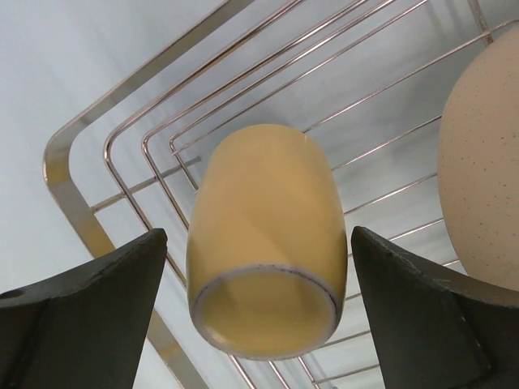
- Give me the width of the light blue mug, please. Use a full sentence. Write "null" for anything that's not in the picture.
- null
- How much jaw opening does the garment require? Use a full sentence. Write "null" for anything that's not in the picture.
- null
